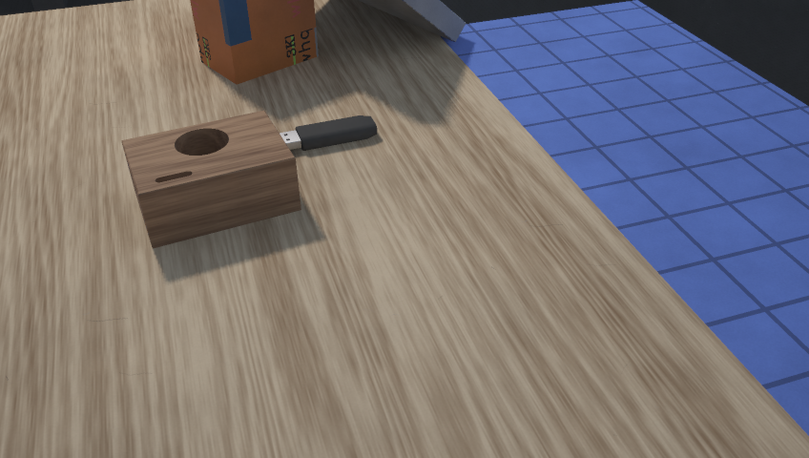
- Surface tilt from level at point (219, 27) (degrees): 90
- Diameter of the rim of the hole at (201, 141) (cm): 2.5
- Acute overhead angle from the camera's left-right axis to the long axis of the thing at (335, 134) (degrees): 20
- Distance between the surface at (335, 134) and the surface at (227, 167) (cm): 8.1
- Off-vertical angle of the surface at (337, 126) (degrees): 89
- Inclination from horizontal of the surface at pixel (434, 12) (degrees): 90
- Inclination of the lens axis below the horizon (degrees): 37
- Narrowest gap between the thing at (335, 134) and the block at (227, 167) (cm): 0.6
